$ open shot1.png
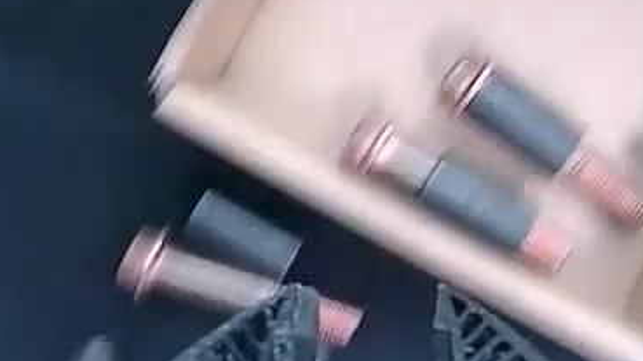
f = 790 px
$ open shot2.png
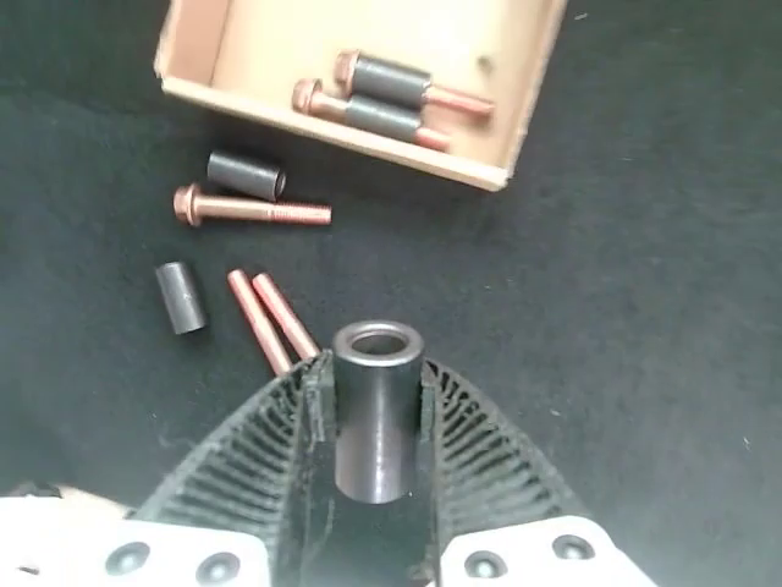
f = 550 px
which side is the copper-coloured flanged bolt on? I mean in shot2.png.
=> left
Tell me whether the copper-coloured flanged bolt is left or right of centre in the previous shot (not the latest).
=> right
